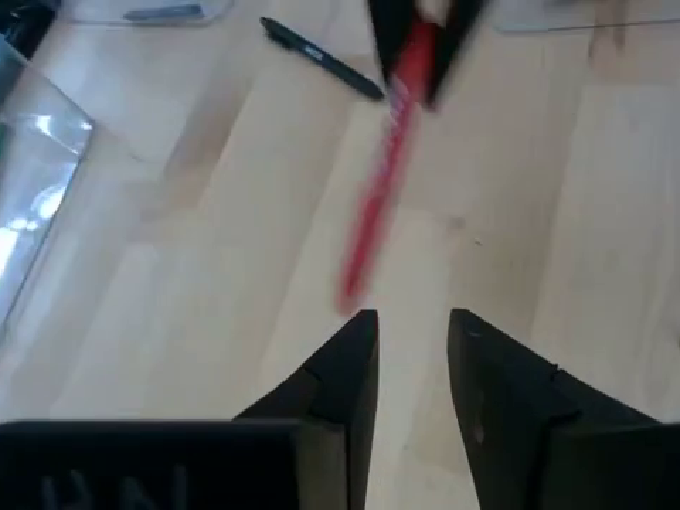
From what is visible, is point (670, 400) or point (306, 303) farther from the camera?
point (306, 303)

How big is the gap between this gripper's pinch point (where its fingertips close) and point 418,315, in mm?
140

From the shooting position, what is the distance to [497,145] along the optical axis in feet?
0.870

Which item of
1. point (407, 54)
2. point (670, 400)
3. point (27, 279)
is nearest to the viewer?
point (407, 54)

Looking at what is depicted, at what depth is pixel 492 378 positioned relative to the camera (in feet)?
0.243

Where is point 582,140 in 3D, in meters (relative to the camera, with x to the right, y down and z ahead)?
(0.136, -0.064, 0.247)

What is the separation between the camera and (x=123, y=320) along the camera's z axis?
0.317 m

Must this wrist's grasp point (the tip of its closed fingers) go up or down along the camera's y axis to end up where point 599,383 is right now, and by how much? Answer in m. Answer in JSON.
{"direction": "down", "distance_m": 0.039}

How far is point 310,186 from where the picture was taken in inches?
11.94

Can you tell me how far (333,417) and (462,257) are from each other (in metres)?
0.199

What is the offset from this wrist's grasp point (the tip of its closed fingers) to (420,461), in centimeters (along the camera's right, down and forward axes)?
(2.1, 8.0, 11.0)

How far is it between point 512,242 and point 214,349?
0.607 ft

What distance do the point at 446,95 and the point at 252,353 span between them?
0.201 m

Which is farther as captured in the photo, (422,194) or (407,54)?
(422,194)

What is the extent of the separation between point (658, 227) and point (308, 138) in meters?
0.218

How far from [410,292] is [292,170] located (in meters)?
0.122

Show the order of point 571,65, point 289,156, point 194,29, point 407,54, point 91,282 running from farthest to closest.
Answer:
point 194,29 → point 91,282 → point 289,156 → point 571,65 → point 407,54

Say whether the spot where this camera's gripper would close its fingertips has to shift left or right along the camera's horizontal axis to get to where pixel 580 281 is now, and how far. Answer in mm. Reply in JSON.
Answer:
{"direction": "right", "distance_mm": 103}

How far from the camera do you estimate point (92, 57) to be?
0.452 m

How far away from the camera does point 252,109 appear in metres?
0.349

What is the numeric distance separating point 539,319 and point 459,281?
0.147 ft

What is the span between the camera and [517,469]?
66 mm

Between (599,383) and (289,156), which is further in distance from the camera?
(289,156)

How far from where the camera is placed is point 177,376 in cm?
28.6

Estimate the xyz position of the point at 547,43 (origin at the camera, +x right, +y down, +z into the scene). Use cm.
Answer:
(13.0, -13.3, 27.9)

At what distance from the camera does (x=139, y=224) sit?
347 mm

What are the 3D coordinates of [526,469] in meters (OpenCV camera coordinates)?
(0.027, 0.031, 0.063)
